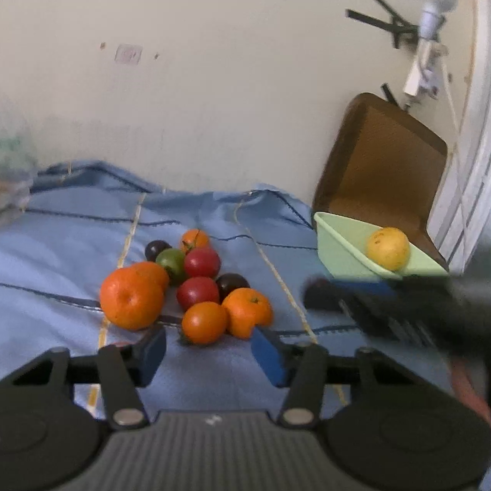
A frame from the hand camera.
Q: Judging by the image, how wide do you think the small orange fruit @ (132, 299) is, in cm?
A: 4.1cm
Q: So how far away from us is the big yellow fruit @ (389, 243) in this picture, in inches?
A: 13.1in
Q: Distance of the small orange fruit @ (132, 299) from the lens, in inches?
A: 6.6in
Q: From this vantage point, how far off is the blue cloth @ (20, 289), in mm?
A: 180mm
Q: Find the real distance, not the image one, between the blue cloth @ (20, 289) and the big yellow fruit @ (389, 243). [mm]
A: 412mm
